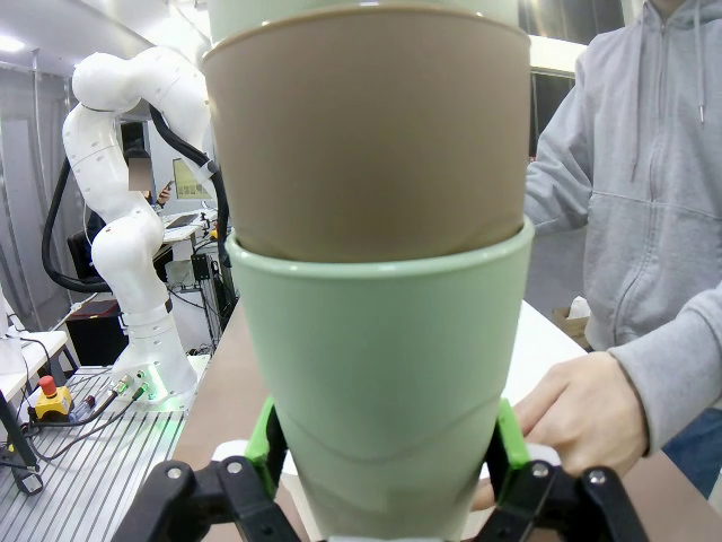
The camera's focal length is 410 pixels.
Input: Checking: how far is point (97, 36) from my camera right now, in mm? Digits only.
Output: 2901
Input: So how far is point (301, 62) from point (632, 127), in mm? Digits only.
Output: 524
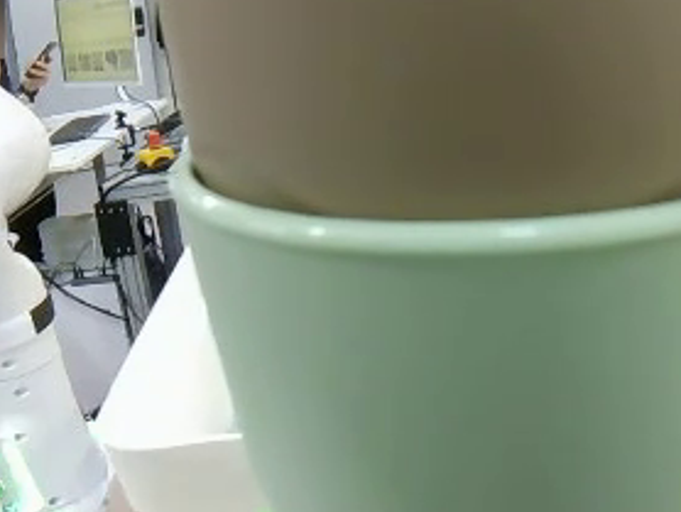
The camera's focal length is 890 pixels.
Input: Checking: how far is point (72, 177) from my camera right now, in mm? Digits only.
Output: 2517
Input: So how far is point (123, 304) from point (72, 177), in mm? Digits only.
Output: 405
